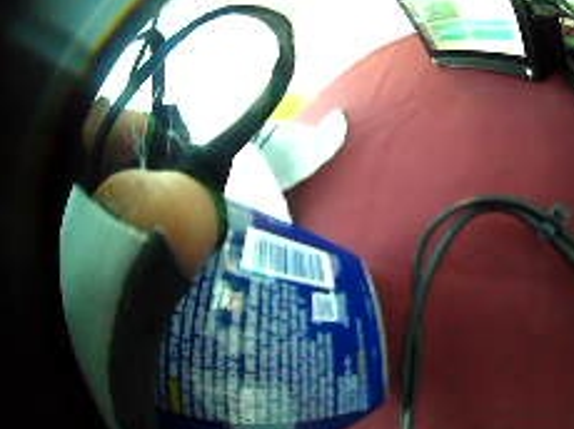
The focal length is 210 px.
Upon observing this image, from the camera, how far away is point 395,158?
0.423 ft

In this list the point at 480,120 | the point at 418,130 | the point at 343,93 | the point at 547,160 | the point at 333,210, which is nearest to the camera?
the point at 547,160

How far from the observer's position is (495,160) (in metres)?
0.063

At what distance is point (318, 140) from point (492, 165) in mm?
177

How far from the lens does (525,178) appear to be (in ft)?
0.151

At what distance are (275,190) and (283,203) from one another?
15 millimetres

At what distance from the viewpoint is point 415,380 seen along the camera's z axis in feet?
0.180

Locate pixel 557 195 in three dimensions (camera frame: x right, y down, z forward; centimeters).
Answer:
(10.7, -1.4, 2.9)

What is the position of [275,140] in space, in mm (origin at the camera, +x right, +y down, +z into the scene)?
(-17, -78, 220)

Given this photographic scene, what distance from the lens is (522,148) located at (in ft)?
0.161

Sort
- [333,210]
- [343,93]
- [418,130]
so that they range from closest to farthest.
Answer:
[418,130], [333,210], [343,93]

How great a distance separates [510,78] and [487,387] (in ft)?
0.632

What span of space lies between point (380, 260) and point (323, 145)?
154mm

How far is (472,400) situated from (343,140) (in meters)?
0.236

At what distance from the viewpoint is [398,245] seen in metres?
0.100

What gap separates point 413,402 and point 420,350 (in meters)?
0.026

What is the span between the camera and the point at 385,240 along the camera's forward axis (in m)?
0.109

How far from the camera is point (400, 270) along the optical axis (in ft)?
0.302

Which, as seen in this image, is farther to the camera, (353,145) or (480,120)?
(353,145)

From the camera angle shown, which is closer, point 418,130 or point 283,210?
point 418,130

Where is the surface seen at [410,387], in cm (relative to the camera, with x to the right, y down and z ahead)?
(4.2, 7.3, 5.3)

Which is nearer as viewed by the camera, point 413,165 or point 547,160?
point 547,160

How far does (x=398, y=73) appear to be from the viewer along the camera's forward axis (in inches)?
7.41
